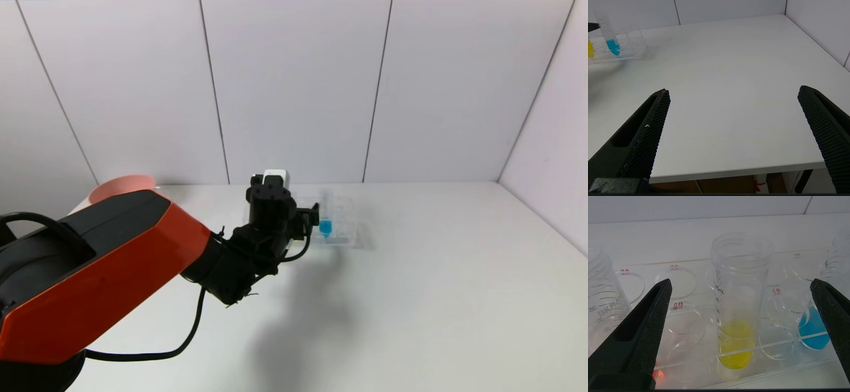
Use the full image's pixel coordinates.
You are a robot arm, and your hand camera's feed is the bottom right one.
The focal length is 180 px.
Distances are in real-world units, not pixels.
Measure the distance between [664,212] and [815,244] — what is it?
245 mm

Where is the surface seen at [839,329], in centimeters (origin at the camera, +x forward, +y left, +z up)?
(8.7, -5.9, -1.8)

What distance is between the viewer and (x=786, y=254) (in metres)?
0.27

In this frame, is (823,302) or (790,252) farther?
(790,252)

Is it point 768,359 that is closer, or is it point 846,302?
point 846,302

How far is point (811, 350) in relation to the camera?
0.18 meters

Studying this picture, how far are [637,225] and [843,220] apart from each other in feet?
1.20

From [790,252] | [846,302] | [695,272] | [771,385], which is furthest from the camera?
[790,252]

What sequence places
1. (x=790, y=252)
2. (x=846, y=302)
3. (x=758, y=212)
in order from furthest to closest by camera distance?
(x=758, y=212), (x=790, y=252), (x=846, y=302)

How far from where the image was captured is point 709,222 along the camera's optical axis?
0.30 meters

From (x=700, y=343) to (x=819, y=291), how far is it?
0.12m

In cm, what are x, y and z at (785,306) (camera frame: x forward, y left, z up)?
(21.5, -8.0, -1.6)

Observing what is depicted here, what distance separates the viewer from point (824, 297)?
10.2 cm

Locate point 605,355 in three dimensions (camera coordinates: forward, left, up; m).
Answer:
(0.069, 0.042, -0.023)

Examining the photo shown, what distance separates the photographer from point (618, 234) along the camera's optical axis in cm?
27.3

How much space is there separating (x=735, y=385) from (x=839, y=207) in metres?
0.37

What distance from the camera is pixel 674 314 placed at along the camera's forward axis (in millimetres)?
203

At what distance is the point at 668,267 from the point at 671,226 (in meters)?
0.09

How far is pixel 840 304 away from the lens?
9.3 cm

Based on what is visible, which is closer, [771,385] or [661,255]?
[771,385]

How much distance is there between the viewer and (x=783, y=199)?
0.30 meters

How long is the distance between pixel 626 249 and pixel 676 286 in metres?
0.10

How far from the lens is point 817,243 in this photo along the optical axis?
0.29m
